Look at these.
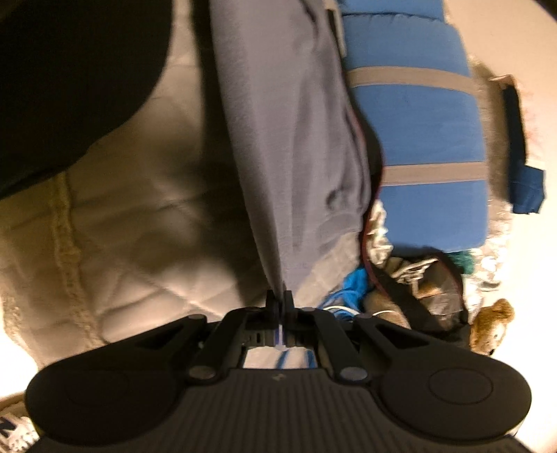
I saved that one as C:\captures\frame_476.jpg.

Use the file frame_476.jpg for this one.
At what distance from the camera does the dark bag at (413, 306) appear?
446 mm
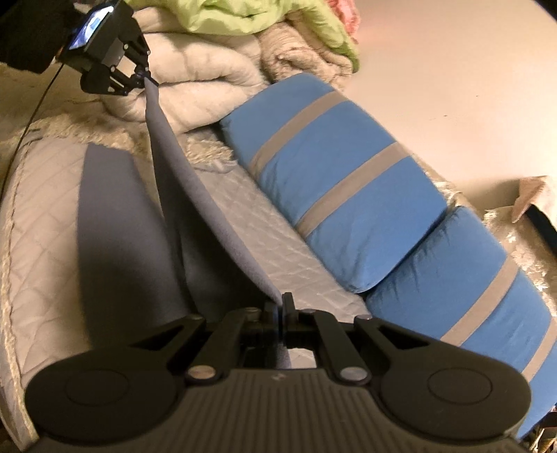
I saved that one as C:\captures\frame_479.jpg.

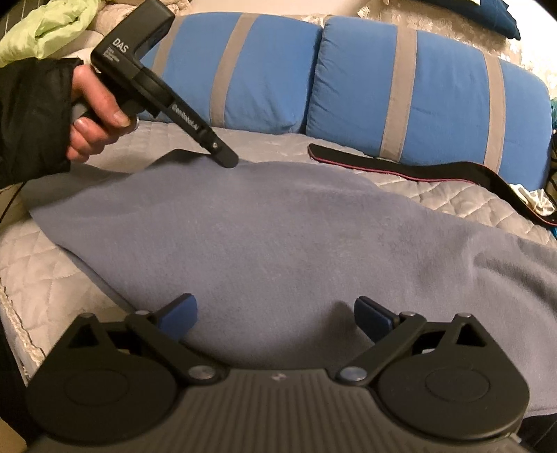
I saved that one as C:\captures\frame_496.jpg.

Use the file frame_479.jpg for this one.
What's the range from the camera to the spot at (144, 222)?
316 mm
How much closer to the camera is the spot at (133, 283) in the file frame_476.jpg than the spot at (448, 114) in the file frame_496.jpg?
264 mm
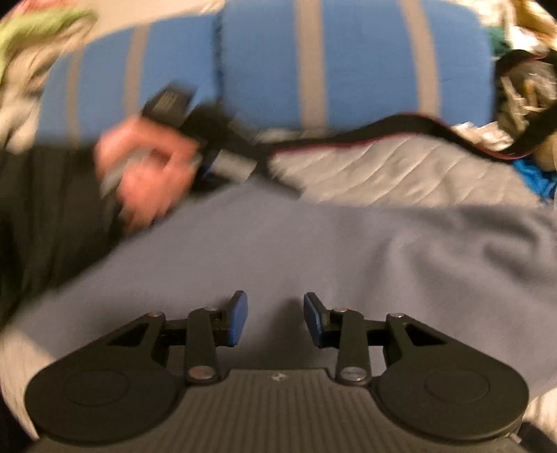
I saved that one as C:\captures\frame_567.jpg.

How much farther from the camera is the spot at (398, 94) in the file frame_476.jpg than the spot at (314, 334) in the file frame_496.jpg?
312 mm
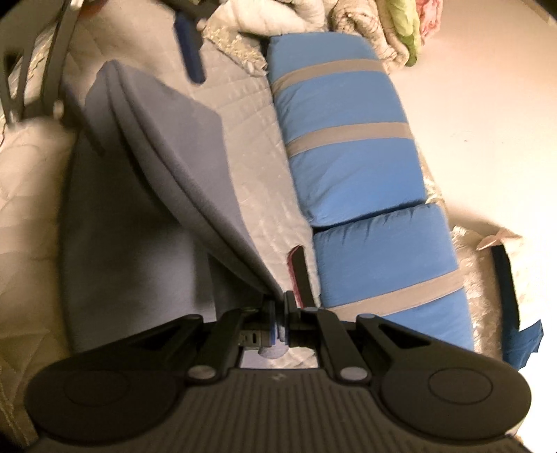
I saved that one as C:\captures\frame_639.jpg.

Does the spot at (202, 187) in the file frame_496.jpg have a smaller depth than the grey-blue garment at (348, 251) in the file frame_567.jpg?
no
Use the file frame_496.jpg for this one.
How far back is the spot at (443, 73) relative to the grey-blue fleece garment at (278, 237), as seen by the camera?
181 mm
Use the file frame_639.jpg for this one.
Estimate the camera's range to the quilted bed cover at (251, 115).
493 mm
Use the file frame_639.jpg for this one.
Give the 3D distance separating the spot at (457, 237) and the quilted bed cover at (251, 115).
581 mm
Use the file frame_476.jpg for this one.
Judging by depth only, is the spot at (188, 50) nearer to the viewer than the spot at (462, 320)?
yes
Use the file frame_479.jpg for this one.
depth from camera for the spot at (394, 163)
521 mm
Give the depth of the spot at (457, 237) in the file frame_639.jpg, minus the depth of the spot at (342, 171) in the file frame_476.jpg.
227 mm
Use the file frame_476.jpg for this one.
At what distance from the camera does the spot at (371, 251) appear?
494 mm
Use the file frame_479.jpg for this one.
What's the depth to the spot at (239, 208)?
529 mm
